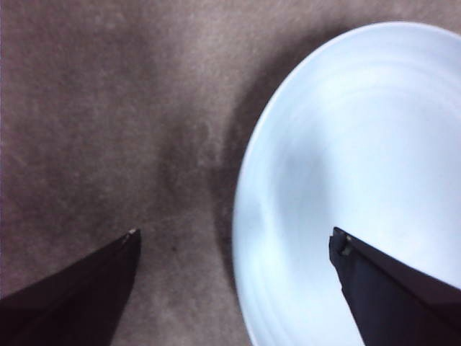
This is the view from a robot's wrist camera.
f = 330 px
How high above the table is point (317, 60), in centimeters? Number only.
2.0

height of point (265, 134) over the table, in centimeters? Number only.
1.6

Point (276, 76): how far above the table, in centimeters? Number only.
0.0

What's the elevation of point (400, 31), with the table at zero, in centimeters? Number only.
2.4

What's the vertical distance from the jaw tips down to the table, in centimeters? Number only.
2.7

